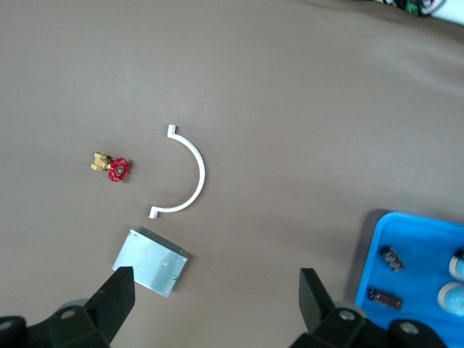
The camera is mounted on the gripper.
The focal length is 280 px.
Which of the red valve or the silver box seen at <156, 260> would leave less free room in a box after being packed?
the silver box
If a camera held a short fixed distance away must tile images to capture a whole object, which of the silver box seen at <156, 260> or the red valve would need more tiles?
the silver box
